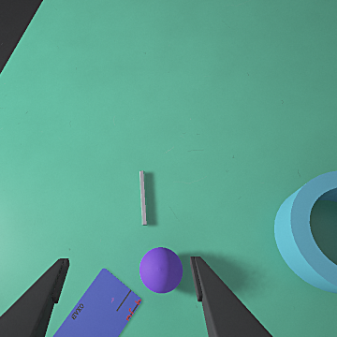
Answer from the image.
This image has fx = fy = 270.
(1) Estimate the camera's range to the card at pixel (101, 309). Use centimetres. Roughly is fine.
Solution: 28
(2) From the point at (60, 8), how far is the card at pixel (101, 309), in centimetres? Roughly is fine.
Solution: 47
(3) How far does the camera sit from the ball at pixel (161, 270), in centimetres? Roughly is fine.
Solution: 25
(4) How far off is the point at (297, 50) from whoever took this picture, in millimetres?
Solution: 385
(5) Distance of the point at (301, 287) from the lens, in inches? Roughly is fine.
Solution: 11
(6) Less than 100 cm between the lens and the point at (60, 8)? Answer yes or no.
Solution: Yes
